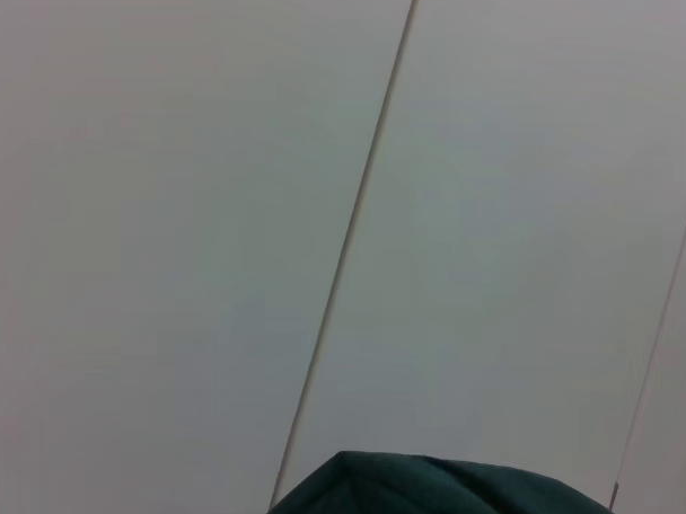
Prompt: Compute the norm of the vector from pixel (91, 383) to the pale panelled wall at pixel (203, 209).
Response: 3.5 in

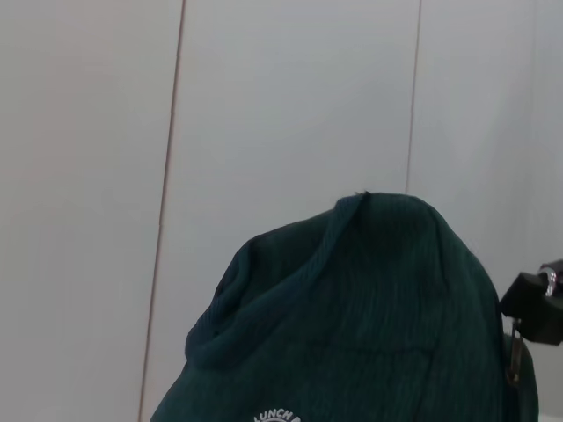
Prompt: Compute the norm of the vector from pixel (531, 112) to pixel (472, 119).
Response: 8.2 in

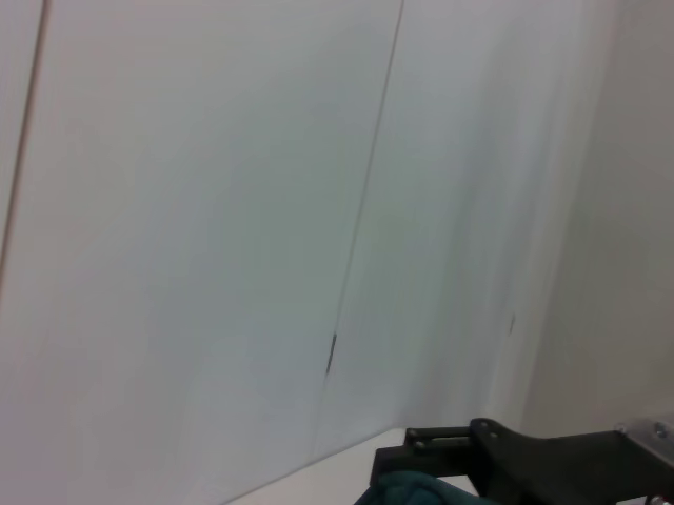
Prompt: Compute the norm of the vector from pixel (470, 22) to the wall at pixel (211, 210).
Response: 19.6 in

